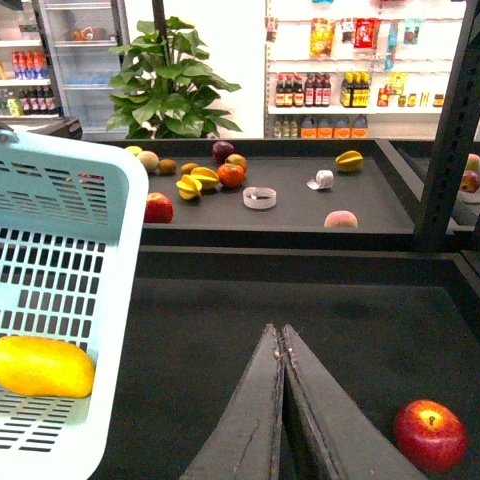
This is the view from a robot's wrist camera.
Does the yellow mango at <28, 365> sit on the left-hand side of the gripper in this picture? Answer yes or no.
yes
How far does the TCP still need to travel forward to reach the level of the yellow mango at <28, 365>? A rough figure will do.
24 centimeters
